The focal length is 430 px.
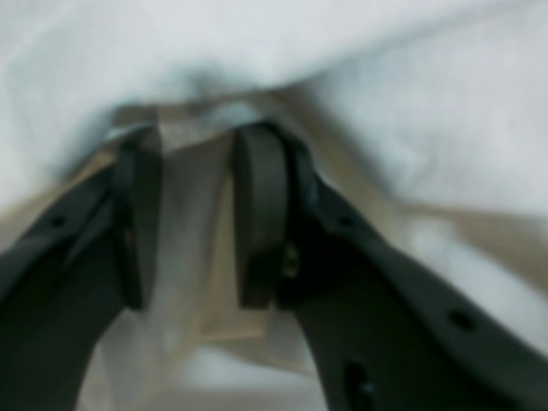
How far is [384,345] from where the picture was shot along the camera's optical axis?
0.071 metres

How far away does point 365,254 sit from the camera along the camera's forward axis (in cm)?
7.5

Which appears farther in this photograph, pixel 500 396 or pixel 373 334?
pixel 373 334

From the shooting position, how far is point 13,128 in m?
0.106

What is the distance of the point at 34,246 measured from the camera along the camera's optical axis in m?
0.069

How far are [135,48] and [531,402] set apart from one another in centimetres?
10.2

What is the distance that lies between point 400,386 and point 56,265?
0.058 meters

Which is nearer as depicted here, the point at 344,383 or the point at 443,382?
the point at 443,382

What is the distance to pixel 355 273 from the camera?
7.7 cm

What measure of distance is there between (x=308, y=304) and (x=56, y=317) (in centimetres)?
5.0

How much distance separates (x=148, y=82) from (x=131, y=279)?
0.166 feet

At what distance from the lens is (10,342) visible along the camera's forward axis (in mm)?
58

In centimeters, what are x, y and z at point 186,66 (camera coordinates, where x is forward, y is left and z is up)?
(10.6, 2.3, 3.6)

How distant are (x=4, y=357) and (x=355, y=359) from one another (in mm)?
56

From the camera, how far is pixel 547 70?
117 millimetres

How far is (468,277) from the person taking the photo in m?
0.132

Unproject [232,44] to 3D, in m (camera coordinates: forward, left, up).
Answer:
(0.105, 0.011, 0.041)

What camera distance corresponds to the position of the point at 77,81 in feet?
0.342

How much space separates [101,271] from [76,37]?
0.062 meters

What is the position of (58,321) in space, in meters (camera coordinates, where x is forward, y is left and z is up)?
(0.071, 0.038, -0.020)
